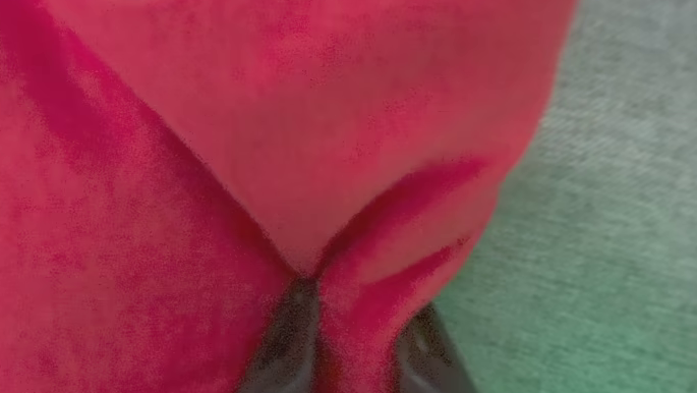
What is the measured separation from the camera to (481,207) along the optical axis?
0.084 m

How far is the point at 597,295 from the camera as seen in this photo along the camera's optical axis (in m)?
0.088

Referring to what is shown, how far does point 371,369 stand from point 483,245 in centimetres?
2.9

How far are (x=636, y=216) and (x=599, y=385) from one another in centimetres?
3.1

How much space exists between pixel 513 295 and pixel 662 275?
0.083 feet

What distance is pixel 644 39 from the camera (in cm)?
8.4

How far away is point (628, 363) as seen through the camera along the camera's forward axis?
88 mm

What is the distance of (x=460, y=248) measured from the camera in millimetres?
85

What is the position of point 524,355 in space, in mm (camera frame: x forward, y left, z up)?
(91, -32, -29)

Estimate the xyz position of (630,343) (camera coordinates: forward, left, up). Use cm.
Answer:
(8.8, -4.9, -2.6)

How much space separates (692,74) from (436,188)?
4.7cm

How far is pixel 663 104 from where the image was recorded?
3.31 inches

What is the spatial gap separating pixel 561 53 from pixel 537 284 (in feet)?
0.131

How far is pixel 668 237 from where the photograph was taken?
0.281 feet

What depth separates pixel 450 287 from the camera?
91 millimetres

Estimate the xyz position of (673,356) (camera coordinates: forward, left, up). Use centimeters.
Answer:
(8.7, -5.7, -2.8)

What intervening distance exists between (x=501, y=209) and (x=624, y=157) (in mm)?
22

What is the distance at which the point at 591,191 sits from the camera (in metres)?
0.087
